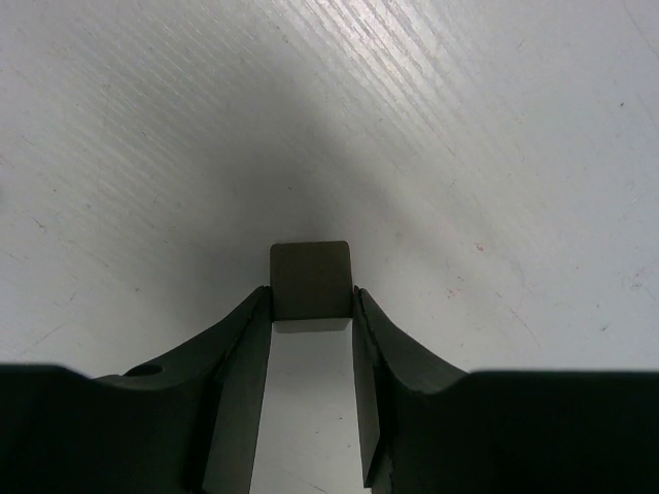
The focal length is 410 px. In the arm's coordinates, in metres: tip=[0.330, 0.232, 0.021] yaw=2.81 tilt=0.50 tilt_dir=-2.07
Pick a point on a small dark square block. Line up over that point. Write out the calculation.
Small dark square block: at (310, 273)
Going straight down, the gripper lands at: (312, 298)
Offset right in the image ≈ -0.001 m
Offset up in the image ≈ 0.011 m
Image right, in the arm's axes = (cos(yaw), sin(yaw)) = (cos(2.81), sin(2.81)) = (-0.946, 0.326)
Image up, in the arm's axes = (-sin(yaw), cos(yaw)) = (-0.326, -0.946)
Move = offset right × image right + offset up × image up = -0.001 × (-0.946, 0.326) + 0.011 × (-0.326, -0.946) = (-0.003, -0.011) m
Target = tip + move = (0.330, 0.232) + (-0.003, -0.011) = (0.327, 0.221) m
Distance to move = √((-0.003)² + (-0.011)²) = 0.011 m
Lined up already (within 0.02 m)? 0.011 < 0.02, so yes
